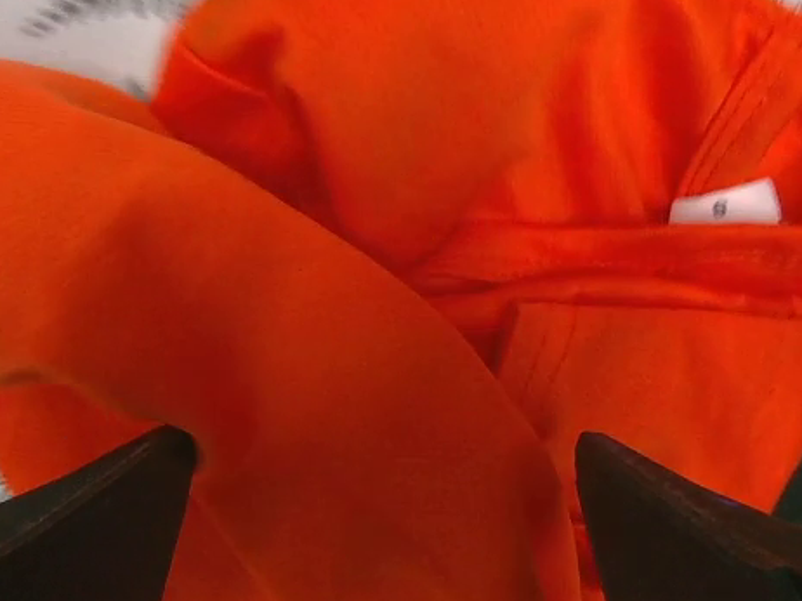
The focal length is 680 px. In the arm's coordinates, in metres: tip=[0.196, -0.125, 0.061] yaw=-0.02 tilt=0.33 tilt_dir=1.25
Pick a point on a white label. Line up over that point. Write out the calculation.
White label: pixel (745, 204)
Going straight down, the gripper lands at: (381, 444)
Error right in the image ≈ 0.091 m
Error up in the image ≈ 0.040 m
Image right, in the arm's axes = (cos(yaw), sin(yaw)) = (cos(-0.02), sin(-0.02)) = (1.000, -0.020)
Image up, in the arm's axes = (-sin(yaw), cos(yaw)) = (0.020, 1.000)
Move = error right · image right + error up · image up = 0.091 · (1.000, -0.020) + 0.040 · (0.020, 1.000) = (0.092, 0.038) m
Target = tip + move = (0.196, -0.125) + (0.092, 0.038) = (0.288, -0.087) m
Distance to move = √(0.092² + 0.038²) = 0.100 m
Lined up to begin with (within 0.02 m)? 0.100 ≥ 0.02, so no
